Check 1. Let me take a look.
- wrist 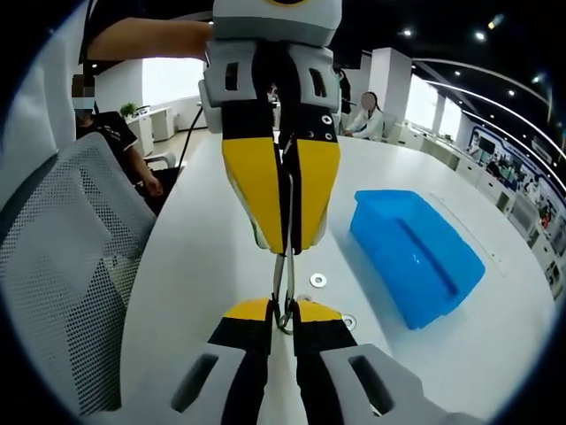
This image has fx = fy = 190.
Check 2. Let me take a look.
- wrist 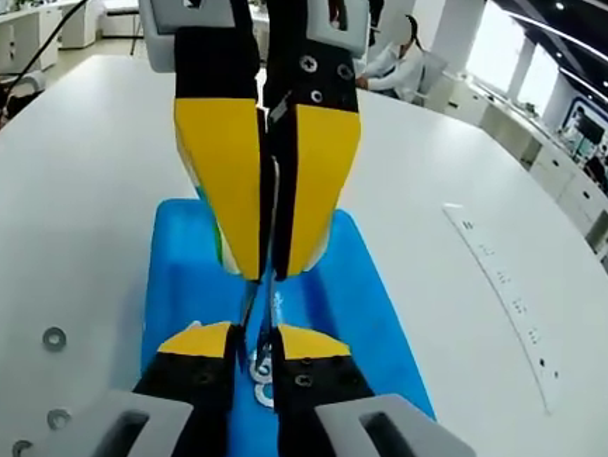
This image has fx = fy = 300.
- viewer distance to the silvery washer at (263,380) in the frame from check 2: 14.7 centimetres.
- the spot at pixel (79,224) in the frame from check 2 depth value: 17.8 centimetres.
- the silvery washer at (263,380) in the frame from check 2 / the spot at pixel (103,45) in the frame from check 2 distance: 443.8 centimetres.
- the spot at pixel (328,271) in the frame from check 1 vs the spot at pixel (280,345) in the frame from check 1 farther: The spot at pixel (328,271) in the frame from check 1.
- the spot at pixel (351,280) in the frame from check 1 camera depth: 17.3 centimetres.
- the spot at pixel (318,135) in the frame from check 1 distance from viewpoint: 7.7 centimetres.
